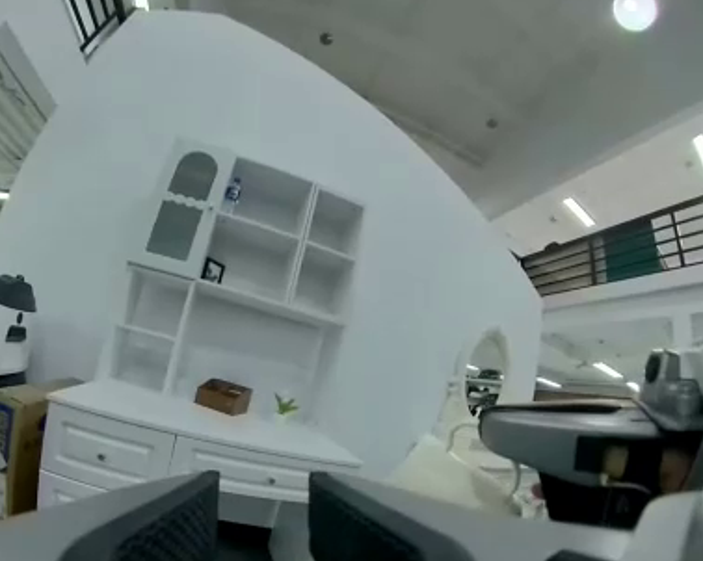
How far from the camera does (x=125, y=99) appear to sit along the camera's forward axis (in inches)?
52.42

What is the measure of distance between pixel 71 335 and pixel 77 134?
50.29 inches

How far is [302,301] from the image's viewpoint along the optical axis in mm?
1461

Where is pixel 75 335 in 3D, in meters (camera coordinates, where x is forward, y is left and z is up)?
(0.920, 1.323, -0.211)

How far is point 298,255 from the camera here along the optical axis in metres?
1.255

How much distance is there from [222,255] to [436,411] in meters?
1.587

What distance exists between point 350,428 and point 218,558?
3.211 ft

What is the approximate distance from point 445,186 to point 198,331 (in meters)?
2.015

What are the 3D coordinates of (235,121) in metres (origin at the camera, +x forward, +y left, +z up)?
(1.581, 0.647, 1.016)

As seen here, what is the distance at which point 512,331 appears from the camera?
223.0 cm

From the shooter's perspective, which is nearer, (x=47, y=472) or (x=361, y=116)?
(x=47, y=472)

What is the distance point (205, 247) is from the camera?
1045 millimetres

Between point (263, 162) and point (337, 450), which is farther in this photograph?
point (263, 162)

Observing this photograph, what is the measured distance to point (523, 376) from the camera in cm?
221.4

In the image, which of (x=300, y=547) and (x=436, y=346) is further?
(x=436, y=346)

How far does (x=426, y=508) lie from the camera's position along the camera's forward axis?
0.075 meters

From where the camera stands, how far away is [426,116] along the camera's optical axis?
4.994 m

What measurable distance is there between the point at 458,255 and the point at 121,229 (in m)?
2.133

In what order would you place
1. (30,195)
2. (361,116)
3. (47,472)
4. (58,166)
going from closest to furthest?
(47,472) → (30,195) → (58,166) → (361,116)

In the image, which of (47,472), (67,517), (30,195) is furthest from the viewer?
(30,195)

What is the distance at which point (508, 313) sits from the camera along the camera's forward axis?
7.375ft

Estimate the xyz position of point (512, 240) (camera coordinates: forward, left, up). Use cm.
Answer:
(522.1, -293.9, 78.7)

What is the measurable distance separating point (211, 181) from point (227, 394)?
3.076 feet
